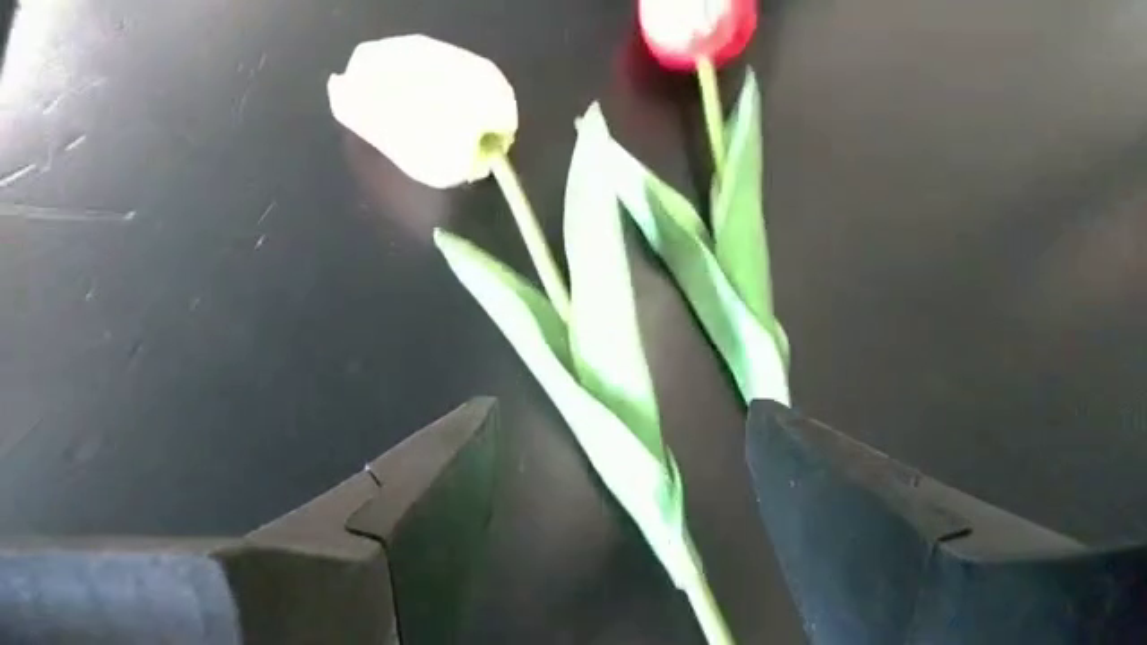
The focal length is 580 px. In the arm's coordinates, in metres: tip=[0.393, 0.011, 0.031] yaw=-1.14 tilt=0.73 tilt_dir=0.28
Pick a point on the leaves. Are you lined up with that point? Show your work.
Leaves: at (610, 341)
Where the gripper would land, going straight down: (609, 449)
Error right in the image ≈ -0.001 m
Error up in the image ≈ 0.025 m
Image right, in the arm's axes = (cos(yaw), sin(yaw)) = (cos(-1.14), sin(-1.14)) = (0.418, -0.909)
Image up, in the arm's axes = (-sin(yaw), cos(yaw)) = (0.909, 0.418)
Move = error right · image right + error up · image up = -0.001 · (0.418, -0.909) + 0.025 · (0.909, 0.418) = (0.022, 0.011) m
New position = tip + move = (0.393, 0.011) + (0.022, 0.011) = (0.415, 0.022) m
Distance to move = √(0.022² + 0.011²) = 0.025 m
Lined up (within 0.02 m)? 0.025 ≥ 0.02, so no
